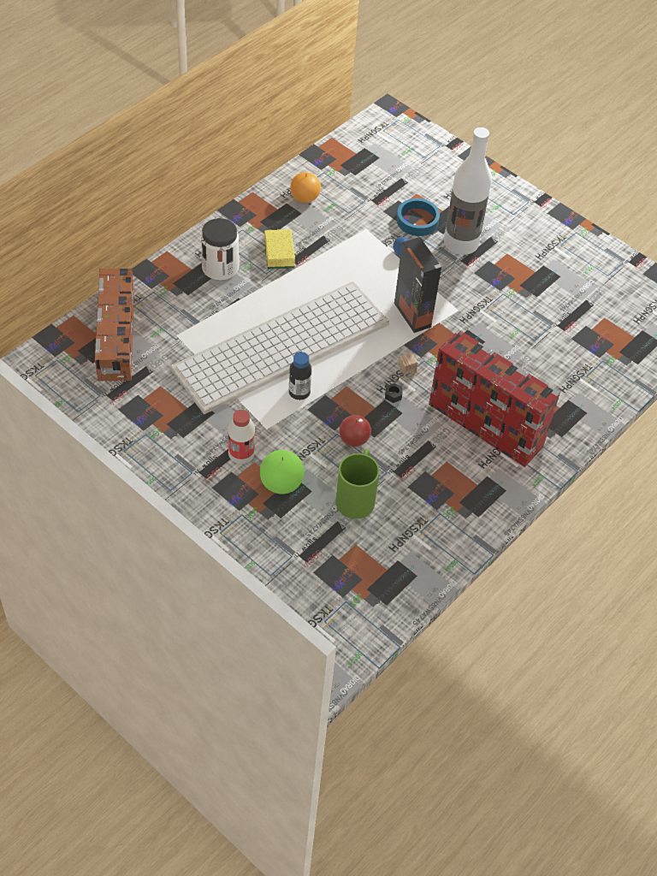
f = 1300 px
The photo places the surface at (180, 87) at a depth of two hundred sixty-seven centimetres.
A string stretched from the surface at (553, 468) to the nut at pixel (391, 396) would measure thirty-four centimetres.
The 3D distance between the jar at pixel (220, 249) and the sponge at pixel (279, 249) comes to fifteen centimetres.
The depth at the sponge at pixel (279, 249) is two hundred seventy-two centimetres.
